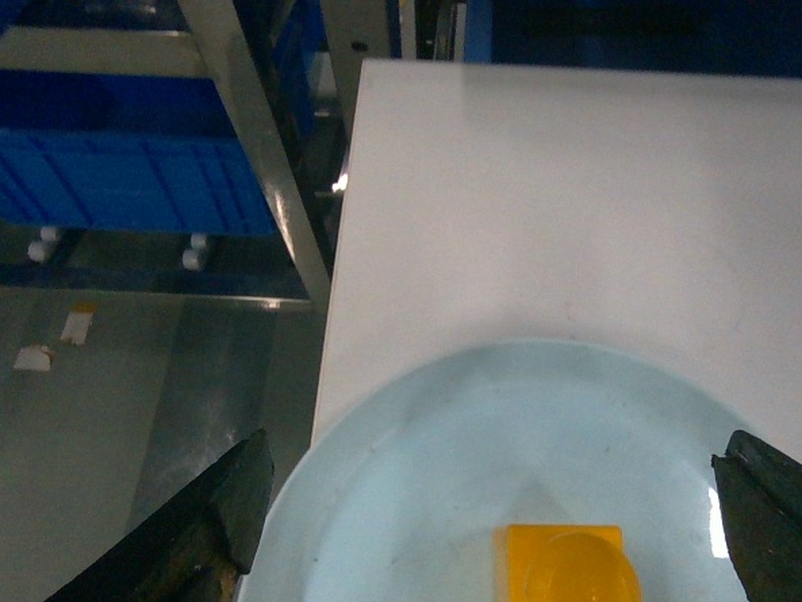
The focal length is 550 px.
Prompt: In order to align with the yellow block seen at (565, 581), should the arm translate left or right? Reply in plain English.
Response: The yellow block seen at (565, 581) lies to the gripper's right.

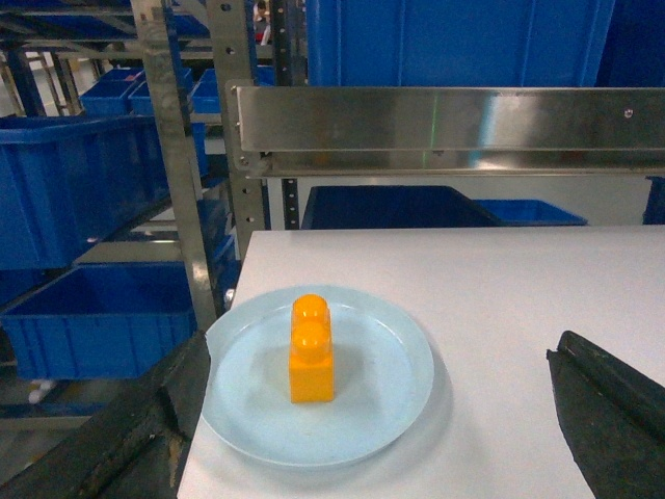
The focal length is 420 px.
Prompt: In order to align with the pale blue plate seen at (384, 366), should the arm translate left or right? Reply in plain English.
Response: The pale blue plate seen at (384, 366) lies to the gripper's right.

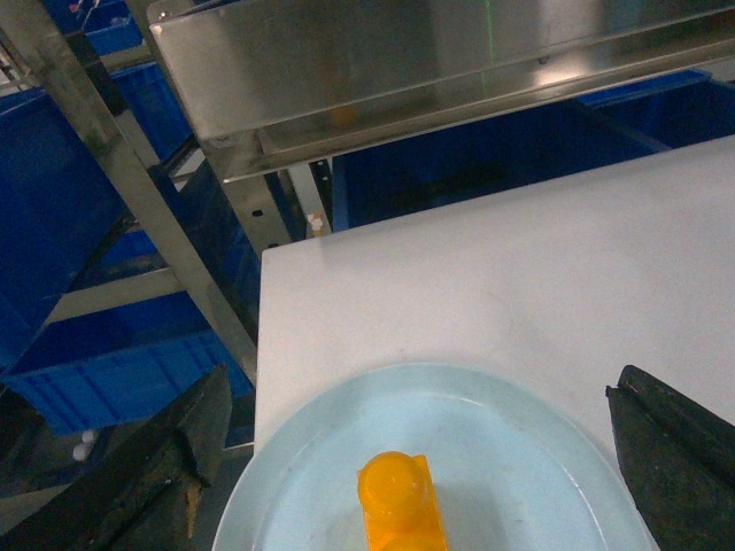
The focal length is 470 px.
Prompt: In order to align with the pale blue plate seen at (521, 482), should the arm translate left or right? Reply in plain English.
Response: The pale blue plate seen at (521, 482) lies to the gripper's right.

